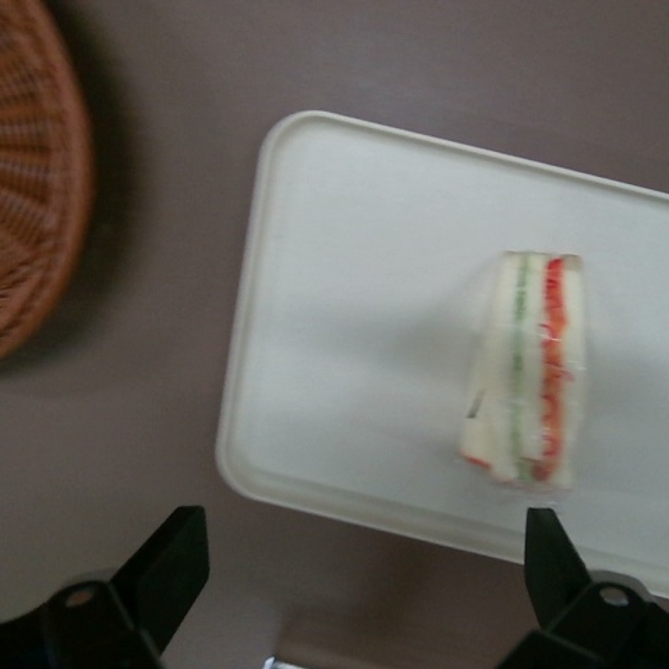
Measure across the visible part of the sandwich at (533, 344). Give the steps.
Physical size ≈ 14.2 cm
Edges: (512, 484), (548, 254)
Apparent size = sqrt((548 - 512)^2 + (484 - 254)^2) = 233 px
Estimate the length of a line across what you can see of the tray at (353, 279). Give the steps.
Physical size ≈ 27.2 cm
Edges: (482, 553), (573, 172)
Apparent size = sqrt((573 - 482)^2 + (553 - 172)^2) = 392 px
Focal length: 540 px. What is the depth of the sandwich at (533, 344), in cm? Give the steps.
Depth = focal length * physical size / apparent size = 540 * 14.2 / 233 = 32.9 cm
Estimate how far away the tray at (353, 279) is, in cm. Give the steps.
Depth = focal length * physical size / apparent size = 540 * 27.2 / 392 = 37.5 cm
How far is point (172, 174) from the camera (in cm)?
34.5
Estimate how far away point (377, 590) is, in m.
0.413
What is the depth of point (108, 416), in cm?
39.1
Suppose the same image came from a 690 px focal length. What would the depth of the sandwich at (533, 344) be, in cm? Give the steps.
Depth = focal length * physical size / apparent size = 690 * 14.2 / 233 = 42.1 cm
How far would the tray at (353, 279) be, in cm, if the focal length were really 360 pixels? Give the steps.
Depth = focal length * physical size / apparent size = 360 * 27.2 / 392 = 25.0 cm
